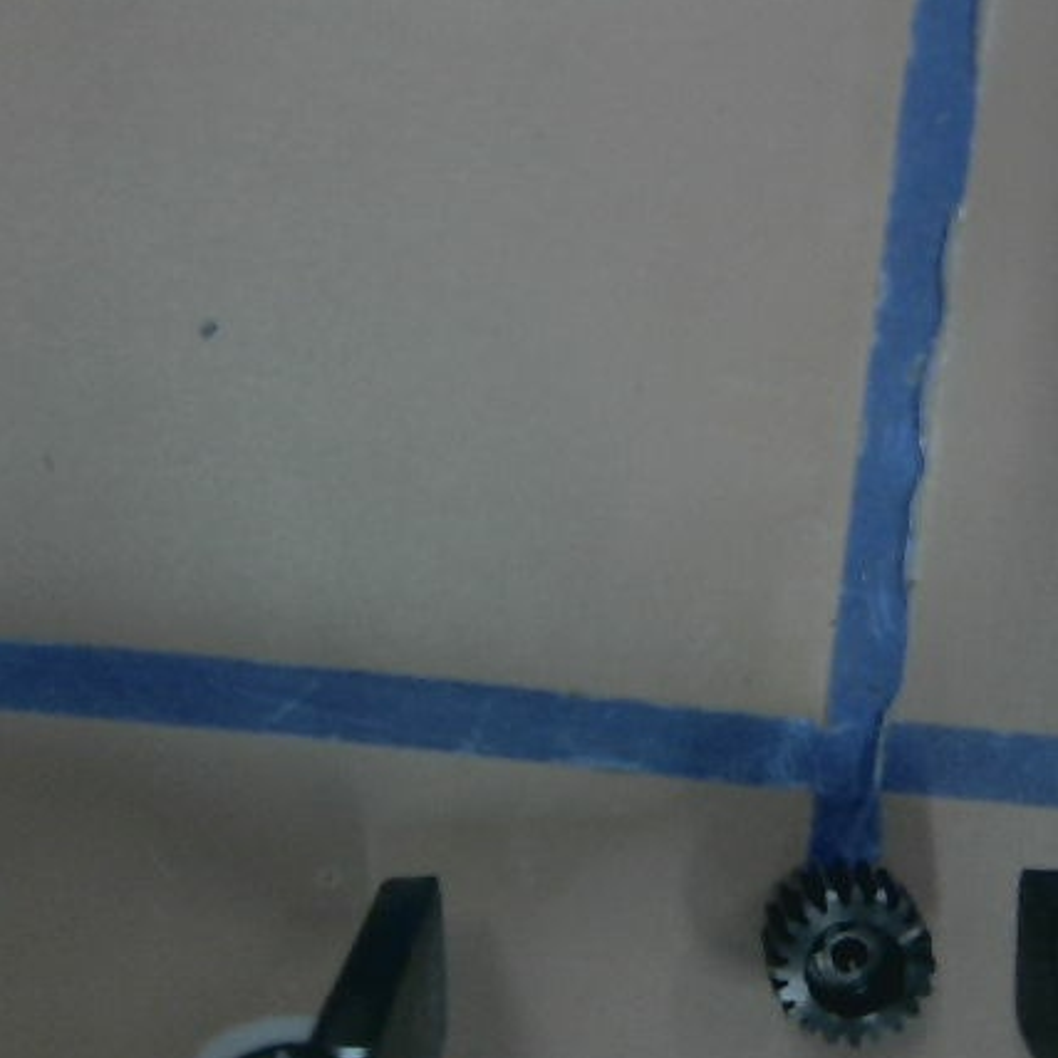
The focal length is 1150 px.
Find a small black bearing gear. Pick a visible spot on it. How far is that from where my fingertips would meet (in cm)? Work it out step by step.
Where the fingertips would meet: pixel (725, 917), depth: about 16.0 cm
Small black bearing gear: pixel (846, 945), depth: about 15.4 cm
Ahead = object depth - fingertip depth = 15.4 - 16.0 = -0.6 cm
Right of the fingertips: about 1.6 cm
Down from the fingertips: about 0.2 cm
Straight-line distance = sqrt(ahead^2 + right^2 + down^2) = sqrt((-0.6)^2 + 1.6^2 + 0.2^2) = 1.7 cm
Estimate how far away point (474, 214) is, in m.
0.153
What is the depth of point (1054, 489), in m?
0.156
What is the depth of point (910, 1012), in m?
0.155
